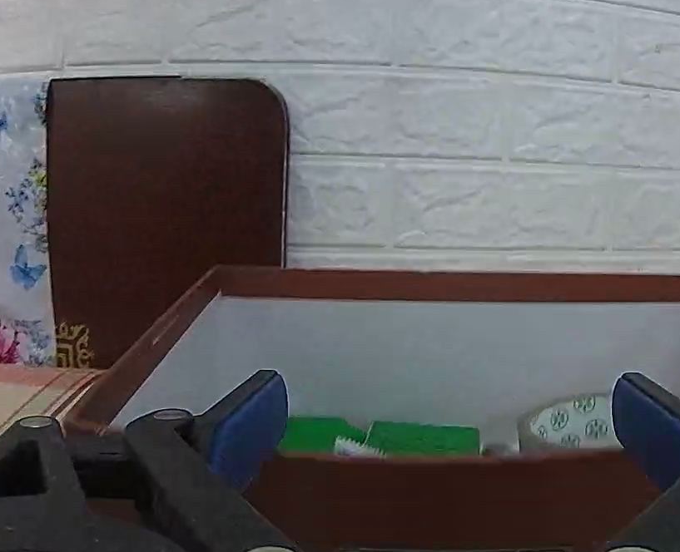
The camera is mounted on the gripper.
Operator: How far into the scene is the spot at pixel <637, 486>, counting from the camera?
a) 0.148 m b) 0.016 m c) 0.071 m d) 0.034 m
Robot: a
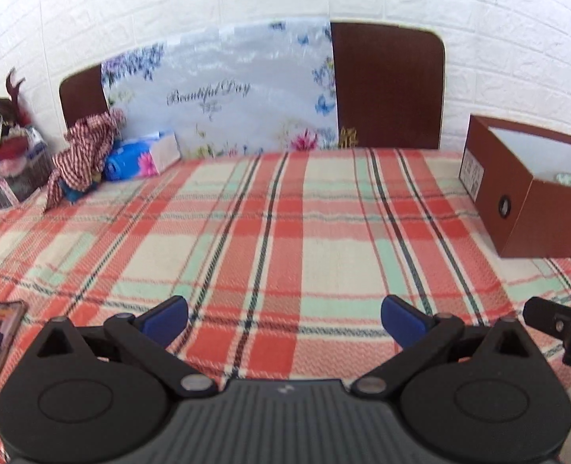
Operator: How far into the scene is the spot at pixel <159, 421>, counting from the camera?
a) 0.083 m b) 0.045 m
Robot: b
